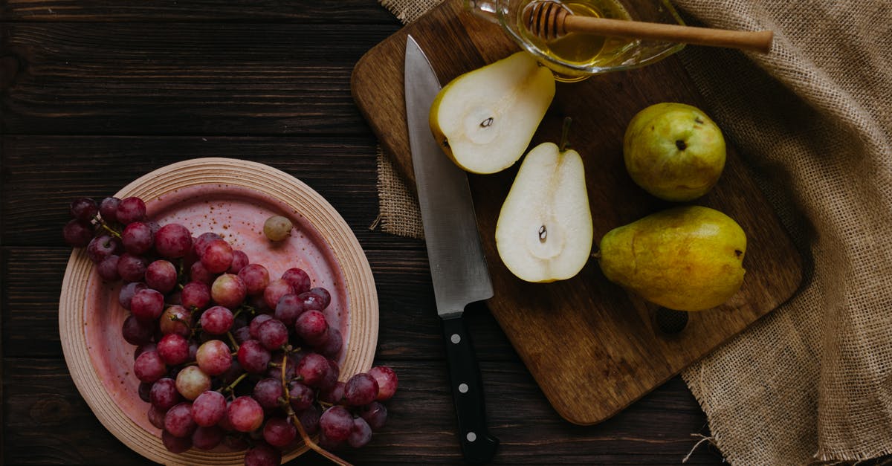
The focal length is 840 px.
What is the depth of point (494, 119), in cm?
60.6
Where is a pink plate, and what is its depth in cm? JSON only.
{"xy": [241, 225], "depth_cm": 65.7}
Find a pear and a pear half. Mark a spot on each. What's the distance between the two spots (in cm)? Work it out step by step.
Pear: pixel (678, 257), depth ~ 57.9 cm
Pear half: pixel (545, 218), depth ~ 61.2 cm
Difference across the image ~ 9.2 cm
Depth difference = 61.2 - 57.9 = 3.3 cm
Distance = sqrt(difference across the image**2 + depth difference**2) = sqrt(9.2**2 + 3.3**2) = 9.8 cm
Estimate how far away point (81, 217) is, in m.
0.62
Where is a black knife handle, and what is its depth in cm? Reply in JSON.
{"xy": [467, 394], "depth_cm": 64.4}
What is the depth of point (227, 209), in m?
0.66
